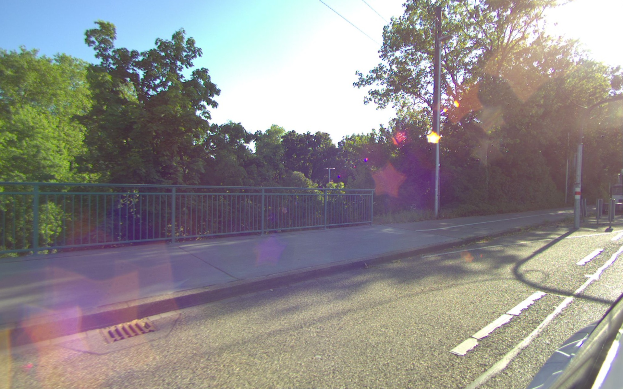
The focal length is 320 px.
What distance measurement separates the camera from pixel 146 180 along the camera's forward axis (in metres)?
7.83

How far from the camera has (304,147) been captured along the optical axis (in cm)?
6565

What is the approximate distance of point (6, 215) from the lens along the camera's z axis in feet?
71.4

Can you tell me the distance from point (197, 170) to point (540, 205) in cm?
2798

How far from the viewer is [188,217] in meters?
9.17

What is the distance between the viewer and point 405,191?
60.2ft

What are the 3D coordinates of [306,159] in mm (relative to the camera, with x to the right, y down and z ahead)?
(-123, -6166, 64877)

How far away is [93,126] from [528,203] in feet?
89.9

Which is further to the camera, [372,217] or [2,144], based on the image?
[2,144]

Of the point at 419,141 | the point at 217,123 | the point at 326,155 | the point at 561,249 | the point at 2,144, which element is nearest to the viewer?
the point at 561,249

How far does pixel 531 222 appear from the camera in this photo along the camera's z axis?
14.2 m

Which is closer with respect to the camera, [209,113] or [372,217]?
[209,113]

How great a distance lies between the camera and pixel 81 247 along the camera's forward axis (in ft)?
22.5

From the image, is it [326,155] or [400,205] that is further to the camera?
[326,155]

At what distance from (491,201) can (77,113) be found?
22045 millimetres

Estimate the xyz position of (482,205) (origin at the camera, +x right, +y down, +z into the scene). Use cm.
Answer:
(1024, 81, 1883)

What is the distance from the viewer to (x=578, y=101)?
24542mm

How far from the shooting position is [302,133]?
71.6 metres

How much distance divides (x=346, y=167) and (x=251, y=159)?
42726 millimetres

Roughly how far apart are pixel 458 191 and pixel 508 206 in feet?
16.0

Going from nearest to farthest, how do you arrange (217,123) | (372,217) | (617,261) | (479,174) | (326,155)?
(617,261) → (217,123) → (372,217) → (479,174) → (326,155)

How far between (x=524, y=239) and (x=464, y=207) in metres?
7.81

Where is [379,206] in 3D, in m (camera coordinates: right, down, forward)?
(4.00, 0.84, 17.75)
